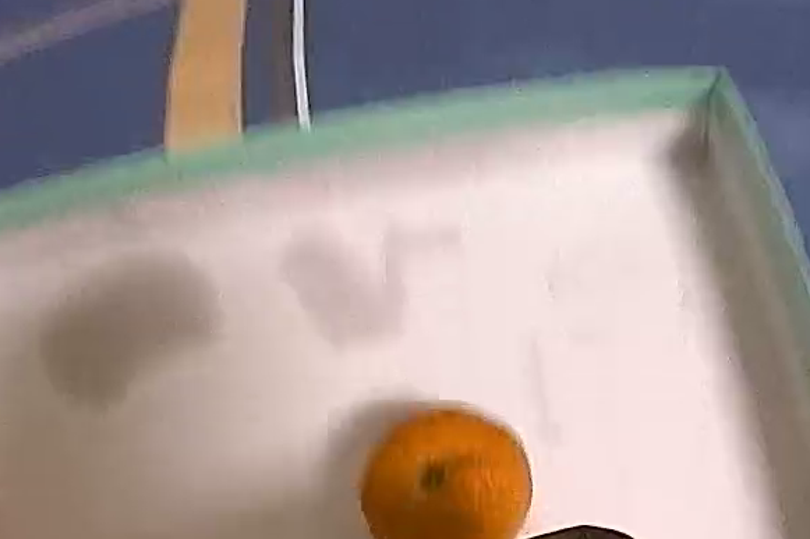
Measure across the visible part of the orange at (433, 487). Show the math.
Real size ≈ 3.5 cm
Opposite edges: (363, 509), (526, 458)
Size in the image = √((526 - 363)² + (509 - 458)²) = 171 px
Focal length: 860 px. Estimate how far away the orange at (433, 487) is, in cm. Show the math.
Distance from the camera = focal length × real size / size in the image = 860 × 3.5 / 171 = 17.6 cm
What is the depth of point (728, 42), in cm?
25.2
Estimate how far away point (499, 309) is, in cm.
21.8
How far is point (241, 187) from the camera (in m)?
0.23
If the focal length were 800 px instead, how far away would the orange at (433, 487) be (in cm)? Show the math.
Distance from the camera = focal length × real size / size in the image = 800 × 3.5 / 171 = 16.4 cm
